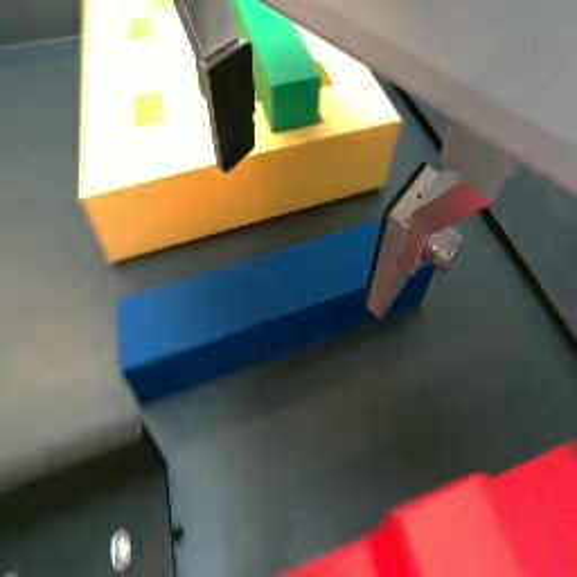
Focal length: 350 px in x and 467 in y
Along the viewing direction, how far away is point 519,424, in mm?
216mm.
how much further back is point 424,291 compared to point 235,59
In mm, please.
88mm.
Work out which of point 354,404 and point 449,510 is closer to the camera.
Point 449,510.
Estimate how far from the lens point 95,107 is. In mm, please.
264mm.
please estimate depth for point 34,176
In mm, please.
305mm.
